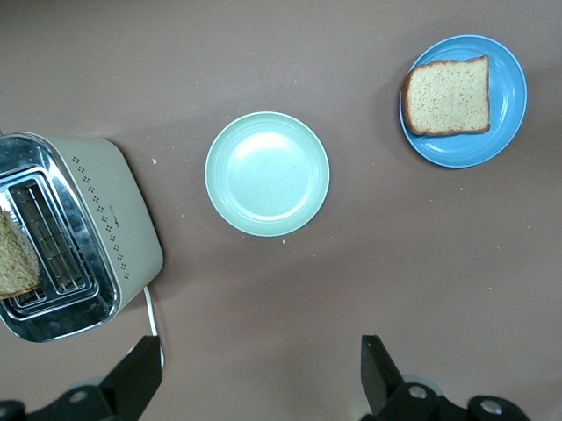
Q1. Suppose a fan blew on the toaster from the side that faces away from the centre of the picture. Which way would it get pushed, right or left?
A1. right

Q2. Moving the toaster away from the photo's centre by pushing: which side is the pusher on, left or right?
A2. right

